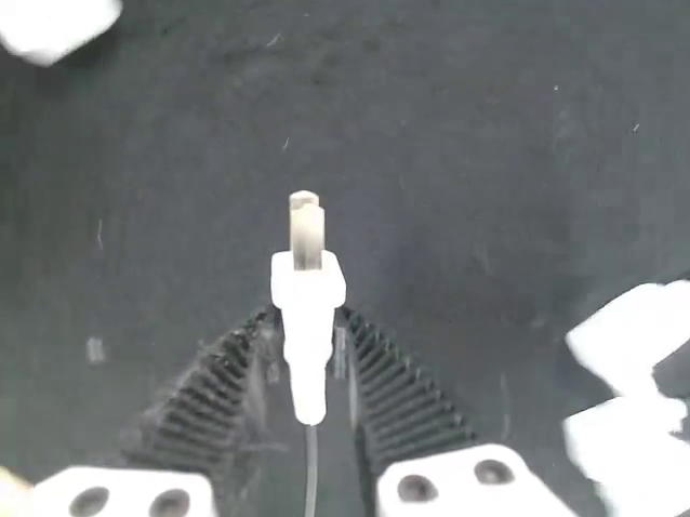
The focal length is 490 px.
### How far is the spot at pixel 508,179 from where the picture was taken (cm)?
about 21.8 centimetres

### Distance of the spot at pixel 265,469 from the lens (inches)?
about 9.1 inches

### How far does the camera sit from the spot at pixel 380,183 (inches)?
about 8.1 inches

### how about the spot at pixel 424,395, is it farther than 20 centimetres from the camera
no

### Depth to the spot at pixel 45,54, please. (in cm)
about 16.1 centimetres

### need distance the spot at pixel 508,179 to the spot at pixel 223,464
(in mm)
about 180 millimetres

